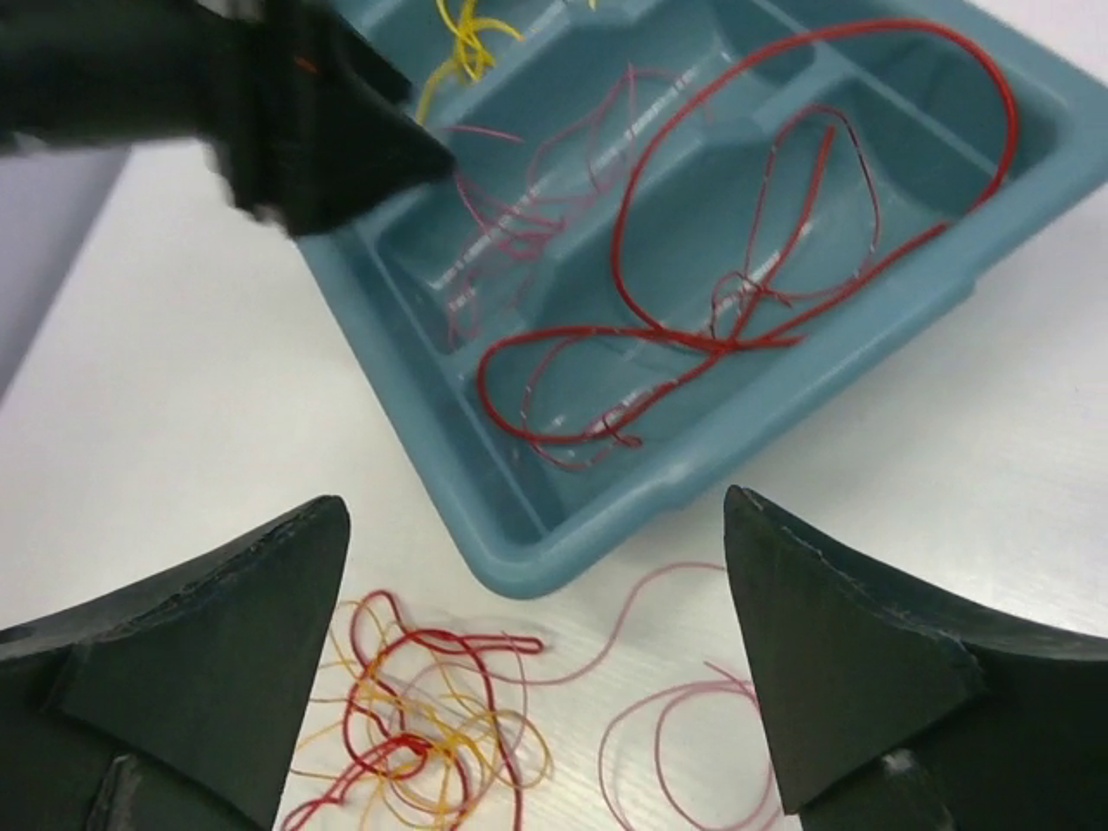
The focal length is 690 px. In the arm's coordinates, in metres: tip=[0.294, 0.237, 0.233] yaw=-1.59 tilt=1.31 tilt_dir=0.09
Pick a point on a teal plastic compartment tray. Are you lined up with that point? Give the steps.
Teal plastic compartment tray: pixel (528, 520)
Where the gripper would land if lowered straight down: (714, 621)
Gap right in the image ≈ -0.067 m
Gap up in the image ≈ 0.042 m
Image right, in the arm's axes = (cos(yaw), sin(yaw)) = (cos(-1.59), sin(-1.59)) = (-0.019, -1.000)
Image up, in the arm's axes = (-sin(yaw), cos(yaw)) = (1.000, -0.019)
Move = gap right × image right + gap up × image up = -0.067 × (-0.019, -1.000) + 0.042 × (1.000, -0.019) = (0.043, 0.066) m
Target = tip + move = (0.294, 0.237) + (0.043, 0.066) = (0.337, 0.303) m
Distance to move = √(0.043² + 0.066²) = 0.079 m
Lined up (within 0.02 m)? 0.079 ≥ 0.02, so no
